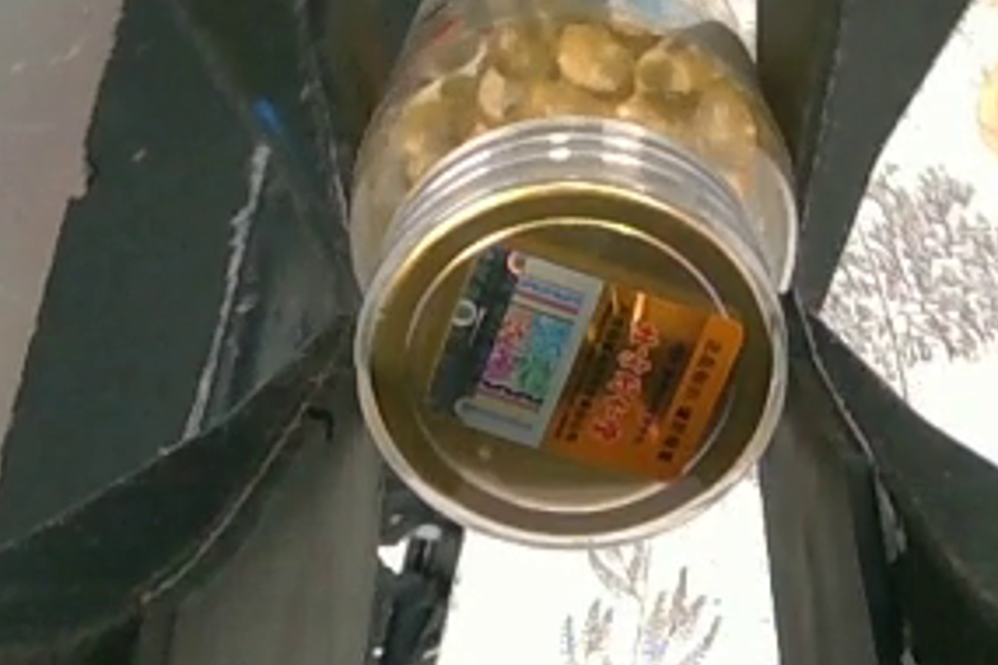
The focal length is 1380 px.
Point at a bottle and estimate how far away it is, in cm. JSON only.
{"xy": [576, 201], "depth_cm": 12.3}
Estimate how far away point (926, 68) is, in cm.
15.1
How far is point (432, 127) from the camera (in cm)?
14.5
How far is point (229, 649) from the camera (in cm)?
7.9
